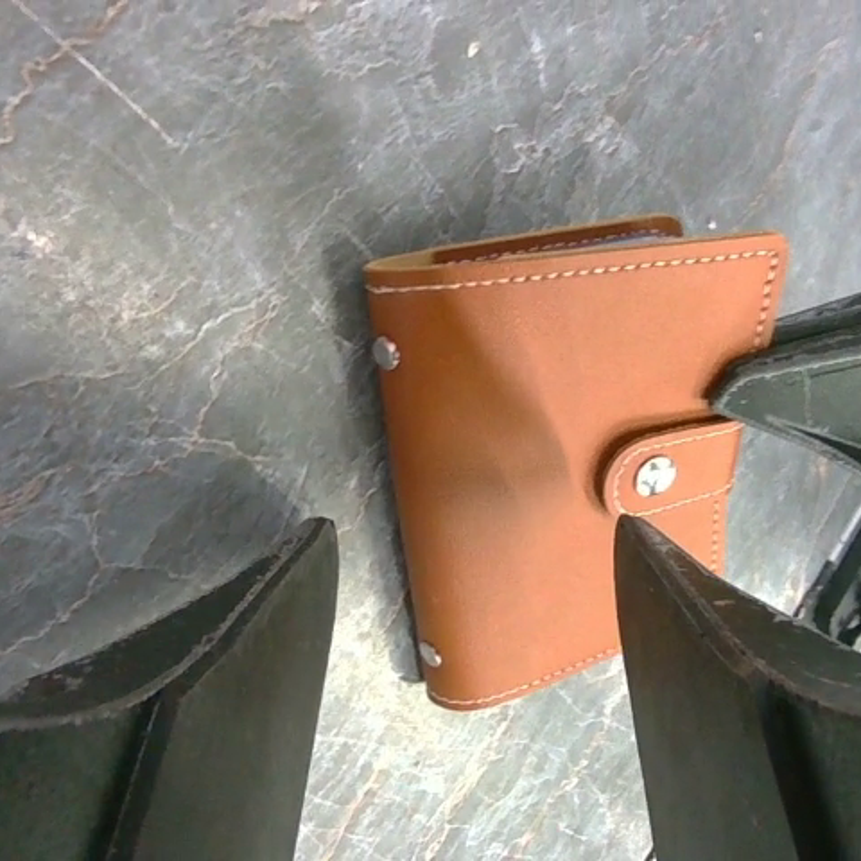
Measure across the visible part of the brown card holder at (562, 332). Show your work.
Physical size ~ 7.7 cm
Edge pixels: (395, 486), (738, 437)
Size in the image = sqrt((738 - 395)**2 + (486 - 437)**2) = 346 px
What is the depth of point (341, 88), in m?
0.137
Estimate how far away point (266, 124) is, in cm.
12.8
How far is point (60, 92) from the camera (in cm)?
10.6
